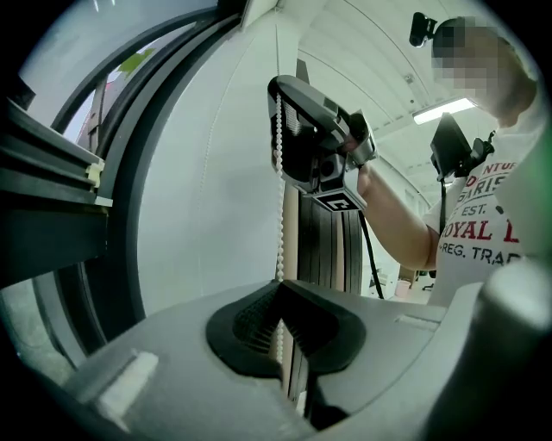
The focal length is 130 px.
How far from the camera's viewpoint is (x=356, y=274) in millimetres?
546

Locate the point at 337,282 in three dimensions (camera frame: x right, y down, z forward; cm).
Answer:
(25.9, 27.3, 50.5)

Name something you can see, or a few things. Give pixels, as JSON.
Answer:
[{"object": "white shirt", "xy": [493, 230]}]

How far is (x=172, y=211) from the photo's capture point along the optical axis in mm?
188

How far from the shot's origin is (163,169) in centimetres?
17.9

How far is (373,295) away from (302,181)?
2.108m

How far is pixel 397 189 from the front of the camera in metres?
2.633

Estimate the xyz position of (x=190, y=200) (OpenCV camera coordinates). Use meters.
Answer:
(-0.155, -0.034, 0.204)

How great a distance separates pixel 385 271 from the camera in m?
1.509

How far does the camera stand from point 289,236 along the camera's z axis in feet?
1.000

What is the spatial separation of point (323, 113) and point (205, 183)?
214 mm

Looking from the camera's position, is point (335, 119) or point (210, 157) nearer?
point (335, 119)

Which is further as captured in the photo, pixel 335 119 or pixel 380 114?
pixel 380 114

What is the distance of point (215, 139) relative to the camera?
0.224 metres

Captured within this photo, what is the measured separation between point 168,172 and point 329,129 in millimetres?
261

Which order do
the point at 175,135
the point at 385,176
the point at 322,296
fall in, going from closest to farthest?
the point at 322,296, the point at 175,135, the point at 385,176

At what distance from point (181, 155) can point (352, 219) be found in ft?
2.069

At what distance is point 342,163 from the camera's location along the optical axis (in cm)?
13.1
